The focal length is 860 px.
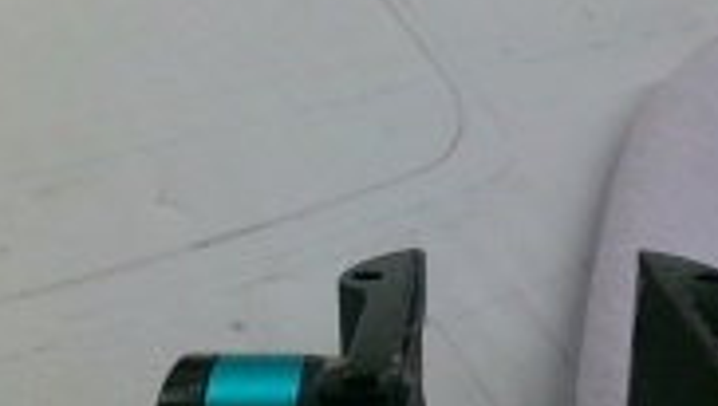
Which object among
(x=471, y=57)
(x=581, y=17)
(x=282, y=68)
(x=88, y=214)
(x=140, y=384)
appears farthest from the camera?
(x=581, y=17)

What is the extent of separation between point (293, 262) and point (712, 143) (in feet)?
0.359

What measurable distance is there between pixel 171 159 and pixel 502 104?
8.1cm

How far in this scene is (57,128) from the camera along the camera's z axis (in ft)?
0.556

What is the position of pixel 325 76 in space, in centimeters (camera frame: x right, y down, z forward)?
(-0.7, -2.8, 19.8)

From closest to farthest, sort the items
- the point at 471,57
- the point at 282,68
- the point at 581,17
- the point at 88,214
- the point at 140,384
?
the point at 140,384 < the point at 88,214 < the point at 282,68 < the point at 471,57 < the point at 581,17

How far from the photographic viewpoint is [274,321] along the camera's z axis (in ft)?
0.494

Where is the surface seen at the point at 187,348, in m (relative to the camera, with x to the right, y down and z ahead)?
(-0.028, 0.024, 0.143)

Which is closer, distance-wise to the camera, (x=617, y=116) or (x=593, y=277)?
(x=593, y=277)

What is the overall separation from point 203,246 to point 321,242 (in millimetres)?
22

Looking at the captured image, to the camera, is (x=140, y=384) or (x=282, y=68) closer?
(x=140, y=384)

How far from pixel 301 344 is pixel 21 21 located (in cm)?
9.3

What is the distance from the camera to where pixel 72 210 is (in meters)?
0.157

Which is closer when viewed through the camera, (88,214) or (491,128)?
(88,214)

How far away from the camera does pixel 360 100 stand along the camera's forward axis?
196mm

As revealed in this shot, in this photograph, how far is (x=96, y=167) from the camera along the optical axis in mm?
165

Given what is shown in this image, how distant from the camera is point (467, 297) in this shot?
164mm

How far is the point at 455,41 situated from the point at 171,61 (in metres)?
0.072

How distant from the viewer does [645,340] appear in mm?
96

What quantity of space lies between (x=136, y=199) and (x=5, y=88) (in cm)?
3.6

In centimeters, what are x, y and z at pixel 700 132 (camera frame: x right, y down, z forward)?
(8.4, -1.7, 20.5)

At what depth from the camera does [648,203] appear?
18.4 cm

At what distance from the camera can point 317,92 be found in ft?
0.637
